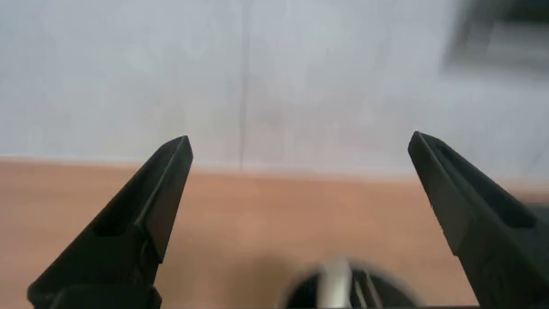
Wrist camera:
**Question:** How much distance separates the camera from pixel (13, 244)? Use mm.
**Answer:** approx. 468 millimetres

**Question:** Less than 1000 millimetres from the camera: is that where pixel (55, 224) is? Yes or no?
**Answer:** yes

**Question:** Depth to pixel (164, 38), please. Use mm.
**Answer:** approx. 604 millimetres

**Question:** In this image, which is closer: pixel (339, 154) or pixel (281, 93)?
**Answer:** pixel (281, 93)

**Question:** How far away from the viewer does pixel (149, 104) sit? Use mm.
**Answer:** approx. 681 millimetres

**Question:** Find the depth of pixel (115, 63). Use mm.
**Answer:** approx. 624 millimetres

